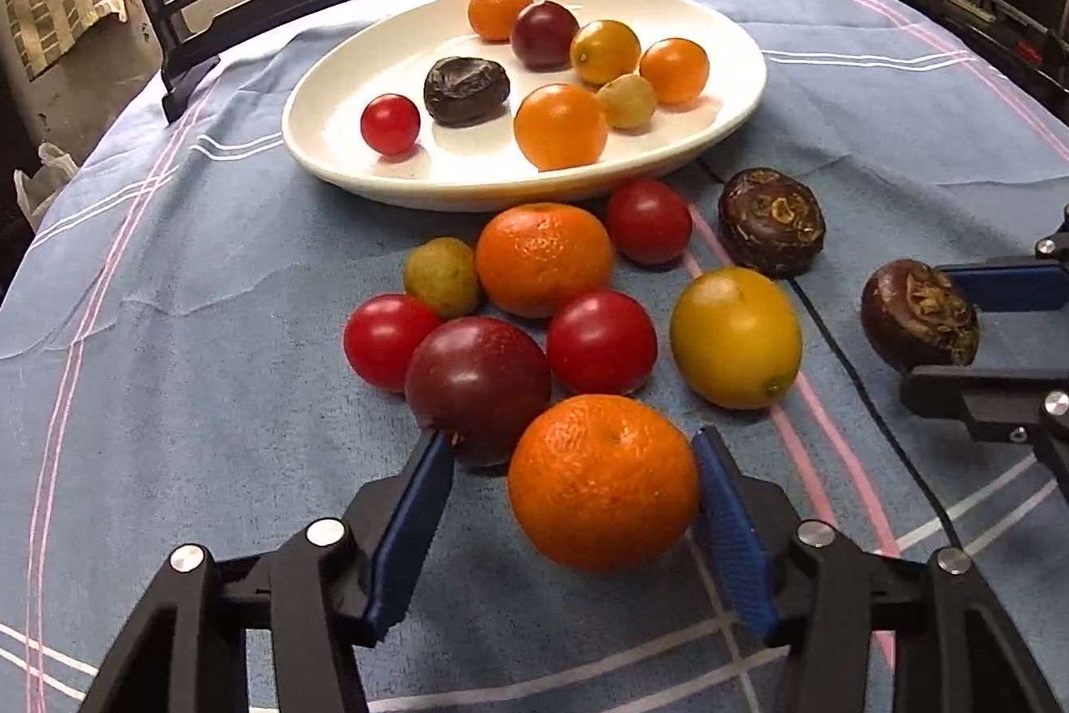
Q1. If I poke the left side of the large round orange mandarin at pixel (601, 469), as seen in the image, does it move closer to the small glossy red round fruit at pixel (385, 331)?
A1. no

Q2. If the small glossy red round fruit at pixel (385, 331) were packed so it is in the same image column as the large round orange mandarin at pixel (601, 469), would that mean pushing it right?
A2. yes

